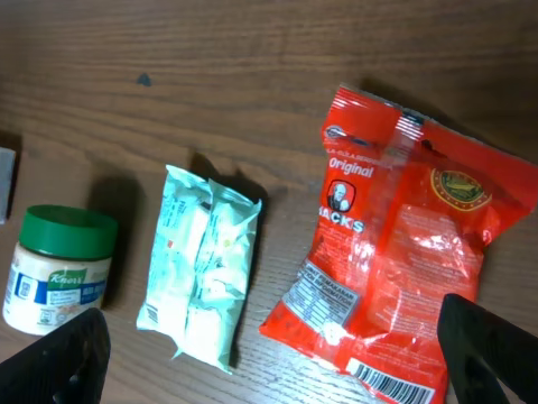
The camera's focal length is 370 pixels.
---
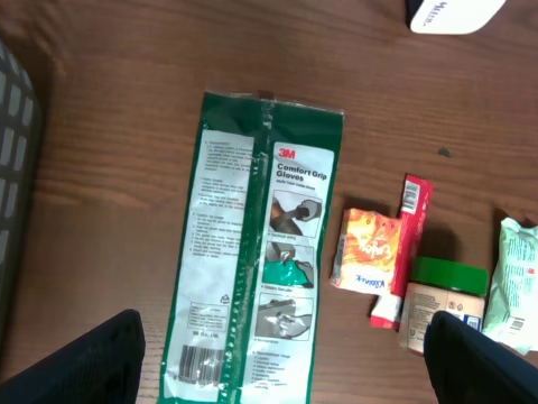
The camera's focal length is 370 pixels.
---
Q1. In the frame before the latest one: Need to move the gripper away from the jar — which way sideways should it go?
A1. right

